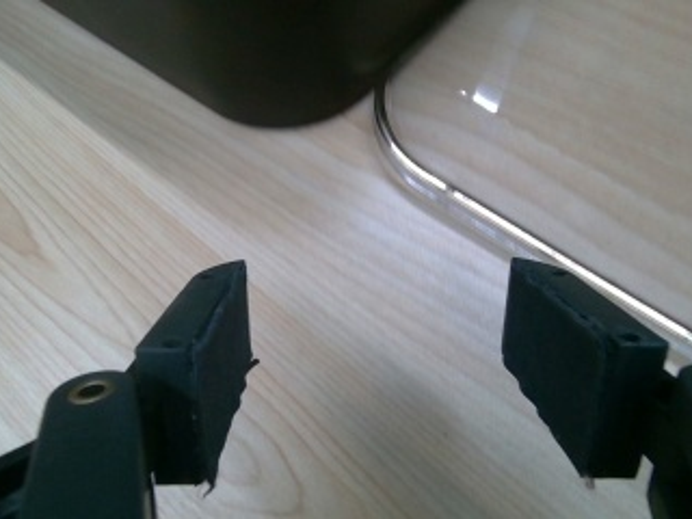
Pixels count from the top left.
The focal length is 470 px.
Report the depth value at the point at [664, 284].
About 142 mm.
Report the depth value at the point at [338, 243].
About 152 mm.
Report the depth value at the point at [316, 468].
About 125 mm.
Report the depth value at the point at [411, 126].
About 168 mm.
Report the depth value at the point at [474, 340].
About 137 mm.
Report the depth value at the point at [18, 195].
About 166 mm.
